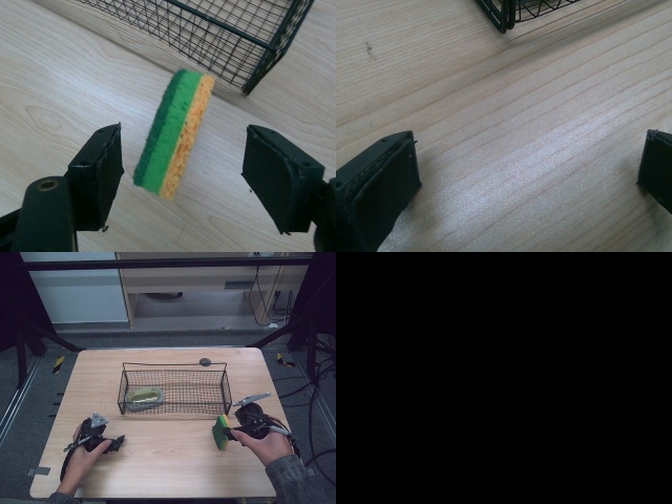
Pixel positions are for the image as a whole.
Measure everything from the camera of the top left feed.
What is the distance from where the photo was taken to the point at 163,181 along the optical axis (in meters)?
0.13

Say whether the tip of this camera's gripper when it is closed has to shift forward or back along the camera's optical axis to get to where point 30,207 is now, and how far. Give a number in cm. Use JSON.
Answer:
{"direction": "back", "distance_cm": 5.5}

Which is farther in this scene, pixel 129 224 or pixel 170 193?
pixel 129 224

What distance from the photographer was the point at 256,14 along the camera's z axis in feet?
0.86

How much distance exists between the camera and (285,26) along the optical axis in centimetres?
24.0

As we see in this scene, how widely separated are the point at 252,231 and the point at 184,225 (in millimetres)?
61

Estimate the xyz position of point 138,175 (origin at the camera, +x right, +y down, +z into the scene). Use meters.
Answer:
(-0.017, 0.029, 0.131)

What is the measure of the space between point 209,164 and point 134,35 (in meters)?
0.17

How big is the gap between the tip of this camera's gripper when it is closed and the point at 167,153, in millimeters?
16

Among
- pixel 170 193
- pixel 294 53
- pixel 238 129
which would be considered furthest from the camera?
pixel 294 53

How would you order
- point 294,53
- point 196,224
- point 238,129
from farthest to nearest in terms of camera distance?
point 294,53, point 238,129, point 196,224

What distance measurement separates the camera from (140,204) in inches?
8.37

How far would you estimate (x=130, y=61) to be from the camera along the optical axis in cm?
25.0

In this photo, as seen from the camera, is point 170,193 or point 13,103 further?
point 13,103

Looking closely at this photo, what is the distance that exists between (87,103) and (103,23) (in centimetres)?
9.9

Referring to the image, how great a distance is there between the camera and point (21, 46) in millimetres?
257

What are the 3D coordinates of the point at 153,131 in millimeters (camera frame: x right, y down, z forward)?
(-8, 3, 130)

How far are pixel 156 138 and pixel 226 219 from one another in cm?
12.7

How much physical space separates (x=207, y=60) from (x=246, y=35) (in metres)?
0.09

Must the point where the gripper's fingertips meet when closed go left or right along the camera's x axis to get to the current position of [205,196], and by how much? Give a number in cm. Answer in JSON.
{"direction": "right", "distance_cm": 2.8}

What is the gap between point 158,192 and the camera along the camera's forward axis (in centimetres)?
12.8

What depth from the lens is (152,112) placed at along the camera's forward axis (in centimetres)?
23.5

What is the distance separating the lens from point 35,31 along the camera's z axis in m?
0.26

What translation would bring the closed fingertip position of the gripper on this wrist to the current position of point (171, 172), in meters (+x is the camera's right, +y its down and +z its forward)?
(-0.005, 0.019, 0.012)

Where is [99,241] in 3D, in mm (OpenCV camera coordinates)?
(-63, 104, 205)

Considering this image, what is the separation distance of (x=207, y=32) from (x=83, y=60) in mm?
141

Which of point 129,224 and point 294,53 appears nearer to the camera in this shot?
point 129,224
